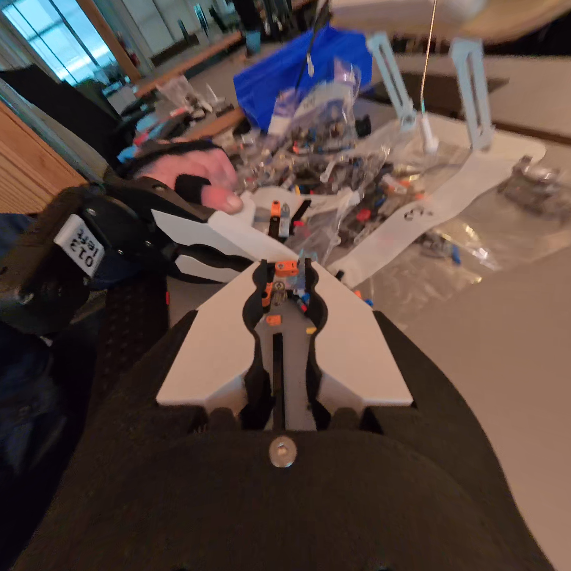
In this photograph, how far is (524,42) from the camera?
4.500 feet

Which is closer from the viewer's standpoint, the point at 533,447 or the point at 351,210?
the point at 533,447

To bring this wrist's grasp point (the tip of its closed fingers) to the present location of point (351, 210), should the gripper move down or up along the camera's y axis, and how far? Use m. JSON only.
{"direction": "up", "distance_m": 0.080}

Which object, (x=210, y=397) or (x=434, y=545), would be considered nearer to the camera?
(x=434, y=545)

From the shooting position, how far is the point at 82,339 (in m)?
0.475

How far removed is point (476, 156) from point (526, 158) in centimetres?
4.2

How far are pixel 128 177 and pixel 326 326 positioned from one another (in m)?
0.187

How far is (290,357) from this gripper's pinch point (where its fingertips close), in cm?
11.7

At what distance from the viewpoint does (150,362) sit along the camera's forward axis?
72 millimetres

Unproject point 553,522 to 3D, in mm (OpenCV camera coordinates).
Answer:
(142, 125, 127)

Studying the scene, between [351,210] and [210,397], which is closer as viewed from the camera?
[210,397]

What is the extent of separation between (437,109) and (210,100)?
0.723 meters

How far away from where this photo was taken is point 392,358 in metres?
0.075

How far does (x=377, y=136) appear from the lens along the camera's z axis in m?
0.392

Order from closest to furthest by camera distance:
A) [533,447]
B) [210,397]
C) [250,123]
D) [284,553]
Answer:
[284,553]
[210,397]
[533,447]
[250,123]

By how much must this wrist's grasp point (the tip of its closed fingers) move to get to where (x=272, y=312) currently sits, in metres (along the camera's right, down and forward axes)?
(-0.015, 0.045, 0.118)

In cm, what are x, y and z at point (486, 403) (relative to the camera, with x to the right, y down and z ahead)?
(13.7, 8.0, 16.3)

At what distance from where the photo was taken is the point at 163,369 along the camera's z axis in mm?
70

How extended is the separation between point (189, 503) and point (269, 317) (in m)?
0.218

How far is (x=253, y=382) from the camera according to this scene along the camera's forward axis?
7.1cm

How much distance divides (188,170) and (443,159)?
28.3 centimetres

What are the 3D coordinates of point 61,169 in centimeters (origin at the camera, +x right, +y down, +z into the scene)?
(-60.1, -31.2, 64.3)

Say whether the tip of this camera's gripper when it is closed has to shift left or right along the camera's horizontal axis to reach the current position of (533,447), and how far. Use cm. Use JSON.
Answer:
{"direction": "right", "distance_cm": 14.9}

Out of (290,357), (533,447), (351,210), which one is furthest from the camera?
(351,210)

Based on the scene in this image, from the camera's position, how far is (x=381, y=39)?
28.9 centimetres

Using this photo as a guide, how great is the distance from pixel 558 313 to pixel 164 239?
306 mm

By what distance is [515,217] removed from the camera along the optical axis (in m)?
0.226
